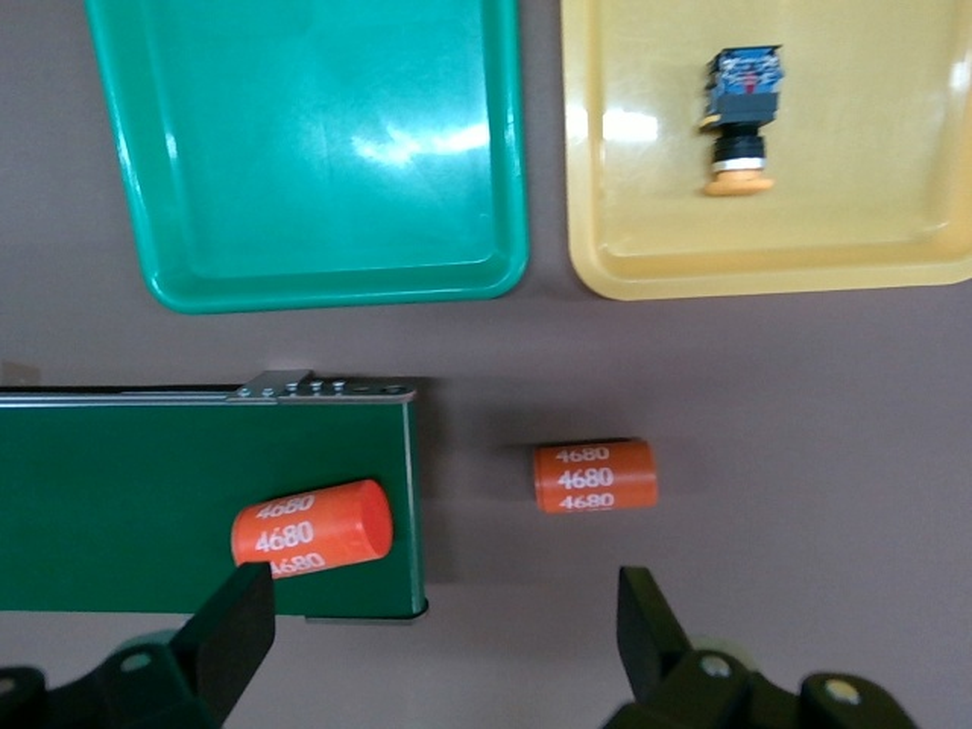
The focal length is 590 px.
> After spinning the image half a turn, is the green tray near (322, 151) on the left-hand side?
no
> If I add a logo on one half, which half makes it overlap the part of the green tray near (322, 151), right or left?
left
